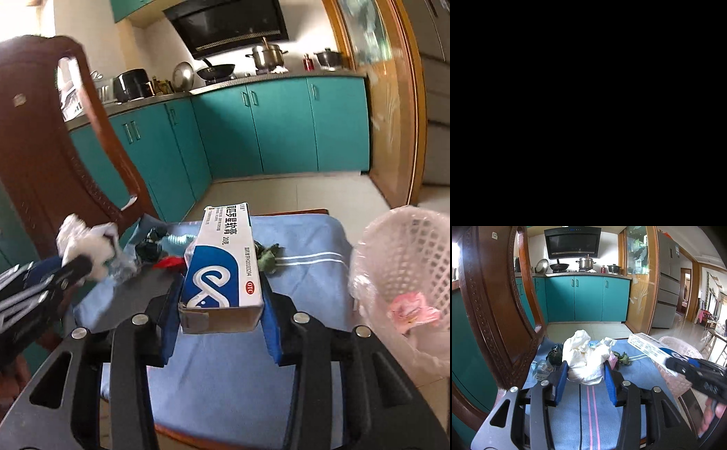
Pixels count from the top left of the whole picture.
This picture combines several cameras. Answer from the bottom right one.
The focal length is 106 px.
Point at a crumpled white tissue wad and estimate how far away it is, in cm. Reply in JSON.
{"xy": [585, 362], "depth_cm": 11.2}
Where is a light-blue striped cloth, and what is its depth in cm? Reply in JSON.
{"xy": [589, 415], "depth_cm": 18.8}
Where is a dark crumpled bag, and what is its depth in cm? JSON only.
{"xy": [554, 355], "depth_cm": 30.0}
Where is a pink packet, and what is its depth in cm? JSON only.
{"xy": [613, 359], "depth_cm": 27.4}
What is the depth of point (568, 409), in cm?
20.2
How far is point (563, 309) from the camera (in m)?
1.499
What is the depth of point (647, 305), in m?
1.041
